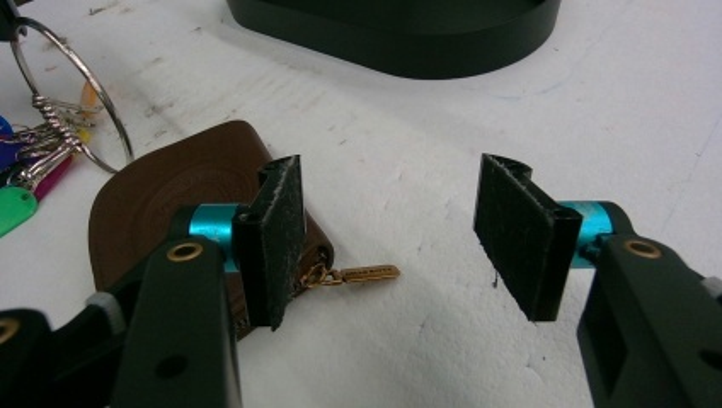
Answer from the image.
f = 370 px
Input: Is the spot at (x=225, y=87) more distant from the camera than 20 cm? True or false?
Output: true
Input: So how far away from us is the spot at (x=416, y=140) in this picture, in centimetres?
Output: 19.9
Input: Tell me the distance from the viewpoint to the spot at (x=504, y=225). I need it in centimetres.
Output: 9.4
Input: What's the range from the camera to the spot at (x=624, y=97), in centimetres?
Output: 19.3
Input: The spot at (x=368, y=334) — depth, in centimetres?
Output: 13.9
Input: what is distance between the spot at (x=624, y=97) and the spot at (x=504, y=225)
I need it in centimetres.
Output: 15.5
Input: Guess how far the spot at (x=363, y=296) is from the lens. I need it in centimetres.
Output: 14.9
